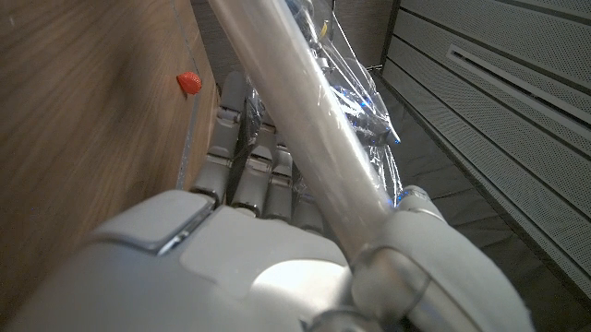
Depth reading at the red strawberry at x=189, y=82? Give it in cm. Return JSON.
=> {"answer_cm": 44.2}
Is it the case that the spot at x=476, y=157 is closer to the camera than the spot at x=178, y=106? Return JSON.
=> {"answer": false}
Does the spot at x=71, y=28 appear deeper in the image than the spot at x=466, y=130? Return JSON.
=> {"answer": false}
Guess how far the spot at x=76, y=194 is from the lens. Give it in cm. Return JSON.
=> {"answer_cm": 17.1}
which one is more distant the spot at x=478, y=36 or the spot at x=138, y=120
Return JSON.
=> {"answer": "spot at x=478, y=36"}
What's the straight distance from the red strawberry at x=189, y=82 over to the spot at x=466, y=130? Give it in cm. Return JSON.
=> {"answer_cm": 152.4}
